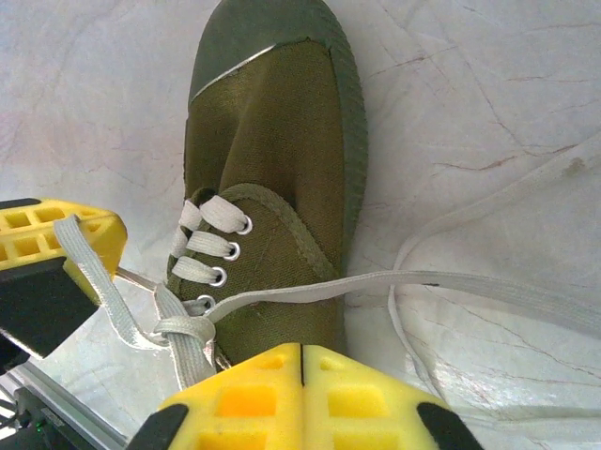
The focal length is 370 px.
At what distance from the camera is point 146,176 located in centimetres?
27.3

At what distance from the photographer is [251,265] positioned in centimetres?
14.4

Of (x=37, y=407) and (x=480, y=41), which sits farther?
(x=37, y=407)

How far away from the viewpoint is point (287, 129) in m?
0.143

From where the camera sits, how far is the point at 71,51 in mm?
325

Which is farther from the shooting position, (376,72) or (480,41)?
(376,72)

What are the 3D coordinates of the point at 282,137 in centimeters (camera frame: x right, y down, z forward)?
(-0.5, -3.5, 14.4)

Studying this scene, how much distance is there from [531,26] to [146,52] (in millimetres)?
237

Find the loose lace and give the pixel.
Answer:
[488,286]

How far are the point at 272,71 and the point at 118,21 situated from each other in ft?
0.672

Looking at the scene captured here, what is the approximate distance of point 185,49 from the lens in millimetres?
237

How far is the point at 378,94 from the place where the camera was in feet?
0.540

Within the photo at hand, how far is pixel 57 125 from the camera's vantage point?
35.2 cm

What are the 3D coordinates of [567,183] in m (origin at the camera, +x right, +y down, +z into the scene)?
(0.095, -0.015, 0.127)

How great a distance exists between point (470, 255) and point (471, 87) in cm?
6.6

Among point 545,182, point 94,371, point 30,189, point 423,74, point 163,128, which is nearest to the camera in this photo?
point 545,182

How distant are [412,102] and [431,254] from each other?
65 mm

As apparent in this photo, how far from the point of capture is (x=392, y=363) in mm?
170
